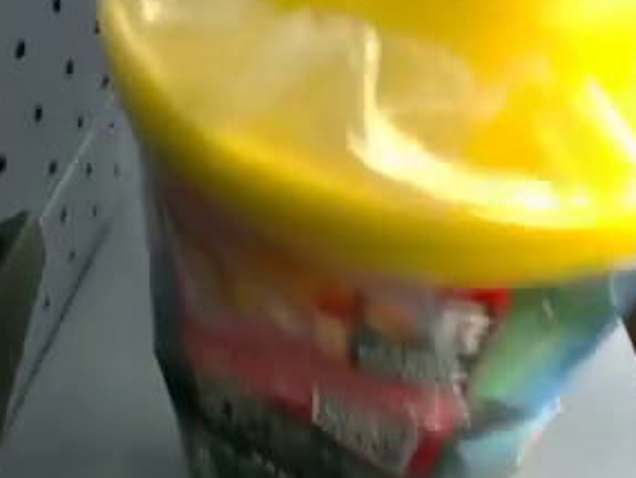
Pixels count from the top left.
The surface at column 81, row 409 has a depth from the camera of 26cm.
The depth at the surface at column 128, row 403 is 27cm.
The distance between the camera and the surface at column 23, row 429 comes out to 26cm.
Between the surface at column 112, row 222 and the surface at column 70, row 356, the one that lies farther from the camera is the surface at column 112, row 222.
Along the camera's viewing axis, the surface at column 103, row 369 is 28cm out.
